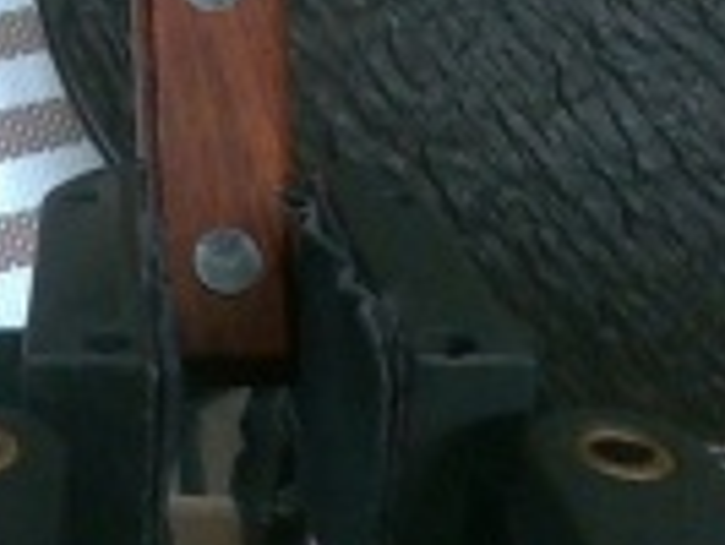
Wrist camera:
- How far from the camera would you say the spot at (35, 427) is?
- 7.1 centimeters
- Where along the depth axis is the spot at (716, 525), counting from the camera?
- 7.0 centimeters
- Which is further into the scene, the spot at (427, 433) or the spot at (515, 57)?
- the spot at (515, 57)
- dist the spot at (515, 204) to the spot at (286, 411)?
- 13.3 centimeters
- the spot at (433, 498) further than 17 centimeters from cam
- no
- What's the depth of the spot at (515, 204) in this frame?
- 22.0 centimeters
